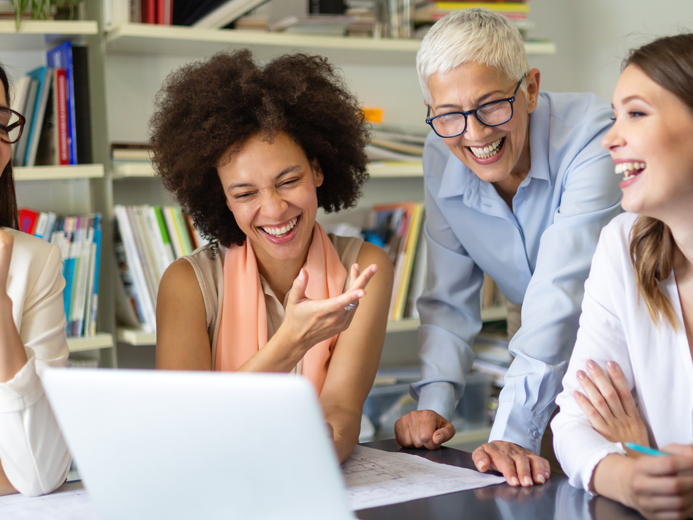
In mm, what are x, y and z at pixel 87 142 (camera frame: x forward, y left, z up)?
(2460, 749, 340)

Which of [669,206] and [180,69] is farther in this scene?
[180,69]

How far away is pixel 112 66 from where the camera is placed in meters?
2.70

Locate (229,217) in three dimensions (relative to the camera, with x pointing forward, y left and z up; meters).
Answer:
(1.98, 0.27, 0.10)

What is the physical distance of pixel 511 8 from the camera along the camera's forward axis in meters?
2.92

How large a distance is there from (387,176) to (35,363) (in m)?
1.63

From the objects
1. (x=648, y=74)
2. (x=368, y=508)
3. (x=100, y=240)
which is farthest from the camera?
(x=100, y=240)

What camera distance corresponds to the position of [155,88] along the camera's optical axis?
9.05ft

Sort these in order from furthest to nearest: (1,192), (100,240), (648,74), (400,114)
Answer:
(400,114), (100,240), (1,192), (648,74)

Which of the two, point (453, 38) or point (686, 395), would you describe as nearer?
point (686, 395)

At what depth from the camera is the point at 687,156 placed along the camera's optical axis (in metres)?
1.32

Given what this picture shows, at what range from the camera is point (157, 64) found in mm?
2763

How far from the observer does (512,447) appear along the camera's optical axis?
140 centimetres

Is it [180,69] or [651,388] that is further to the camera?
[180,69]

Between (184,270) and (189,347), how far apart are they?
0.18 meters

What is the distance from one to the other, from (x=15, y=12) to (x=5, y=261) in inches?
45.7

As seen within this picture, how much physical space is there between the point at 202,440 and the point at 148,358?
2.05 m

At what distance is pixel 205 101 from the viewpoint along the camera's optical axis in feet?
6.03

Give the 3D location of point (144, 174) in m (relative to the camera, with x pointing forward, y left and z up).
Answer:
(2.48, 0.59, 0.25)

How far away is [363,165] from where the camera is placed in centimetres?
210

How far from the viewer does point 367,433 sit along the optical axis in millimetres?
2451

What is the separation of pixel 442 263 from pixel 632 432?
33.8 inches

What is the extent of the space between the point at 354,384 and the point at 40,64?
1.58 metres
